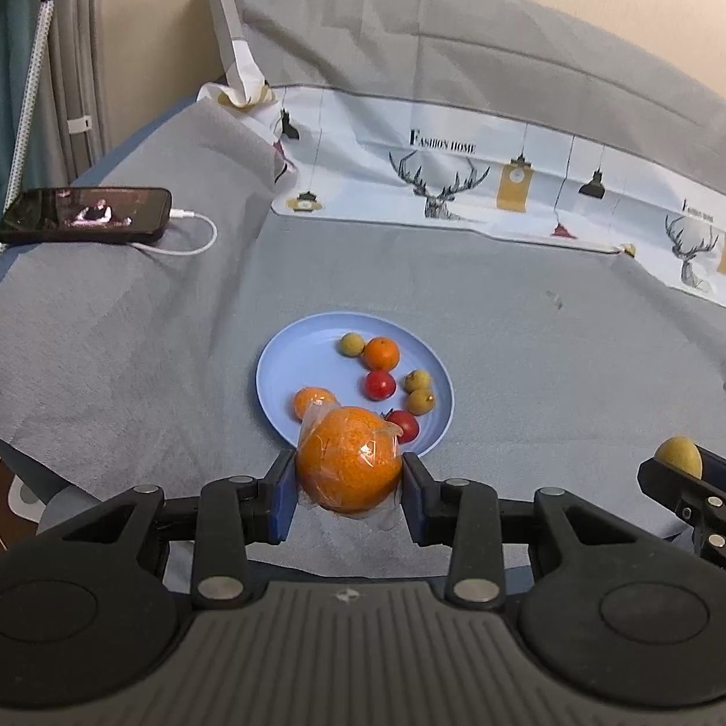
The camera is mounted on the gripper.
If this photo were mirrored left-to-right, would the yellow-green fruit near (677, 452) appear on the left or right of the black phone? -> left
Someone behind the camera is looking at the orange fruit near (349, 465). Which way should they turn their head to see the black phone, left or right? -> left
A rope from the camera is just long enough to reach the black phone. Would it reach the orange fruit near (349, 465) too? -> yes
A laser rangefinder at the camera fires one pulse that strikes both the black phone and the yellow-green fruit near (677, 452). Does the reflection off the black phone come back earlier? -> no
